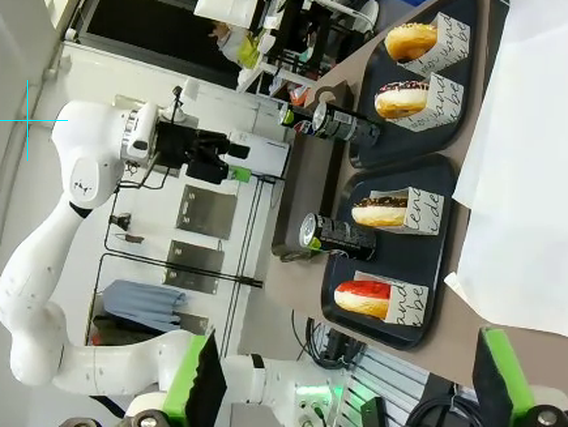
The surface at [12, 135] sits 3.7 meters from the camera.
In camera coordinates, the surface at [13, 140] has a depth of 3.8 meters.
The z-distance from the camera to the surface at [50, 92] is 4.0 meters.
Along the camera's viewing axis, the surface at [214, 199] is 4.4 meters out.
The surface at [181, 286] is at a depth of 4.3 meters.
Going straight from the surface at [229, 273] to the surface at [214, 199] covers 0.7 meters.
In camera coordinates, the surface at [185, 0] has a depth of 4.4 meters.
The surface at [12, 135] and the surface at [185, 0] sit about 2.1 meters from each other.
